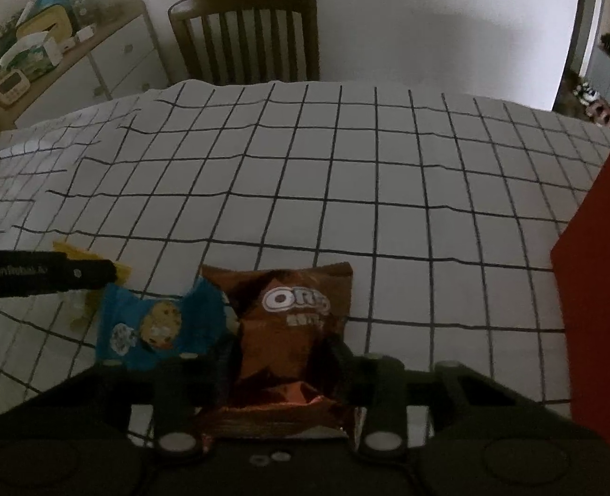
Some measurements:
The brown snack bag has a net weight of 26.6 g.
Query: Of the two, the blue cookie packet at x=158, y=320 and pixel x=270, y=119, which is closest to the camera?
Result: blue cookie packet at x=158, y=320
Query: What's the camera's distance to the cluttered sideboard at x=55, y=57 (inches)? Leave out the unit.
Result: 21.8
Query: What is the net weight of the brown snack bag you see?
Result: The brown snack bag has a net weight of 26.6 g.
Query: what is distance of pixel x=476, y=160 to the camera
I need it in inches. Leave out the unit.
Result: 10.9
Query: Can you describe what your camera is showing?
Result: A black gripper is positioned around a brown snack bag on a table with a checked cloth, with other small packets beside it and a chair behind.
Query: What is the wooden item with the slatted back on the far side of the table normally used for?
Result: Sitting on.
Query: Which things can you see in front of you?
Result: I can see a brown snack bag, a blue packet, a yellow packet, a checked tablecloth, a red object, a wooden chair and a set of drawers.
